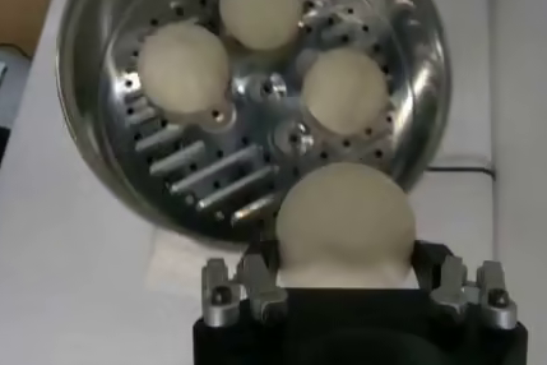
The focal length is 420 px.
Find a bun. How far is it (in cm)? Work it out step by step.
Position in the image: (346, 226)
Endpoints: (276, 225), (416, 225)
Span in pixels = 416 - 276 = 140 px
Physical span ~ 7.6 cm
Distance from the camera = focal length * physical span / span in pixels = 420 * 7.6 / 140 = 22.8 cm
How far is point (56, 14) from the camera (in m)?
0.522
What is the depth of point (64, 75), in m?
0.292
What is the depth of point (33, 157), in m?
0.472
